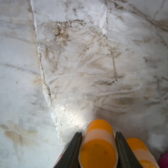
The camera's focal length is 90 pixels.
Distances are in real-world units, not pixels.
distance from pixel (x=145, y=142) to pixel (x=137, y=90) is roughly 6.3 cm
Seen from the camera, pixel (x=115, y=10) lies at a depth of 11.4 cm.
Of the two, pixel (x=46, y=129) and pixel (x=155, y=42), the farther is pixel (x=46, y=129).
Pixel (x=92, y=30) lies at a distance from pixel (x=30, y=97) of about 11.9 cm.
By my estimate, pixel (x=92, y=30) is 12.2 cm from the camera.
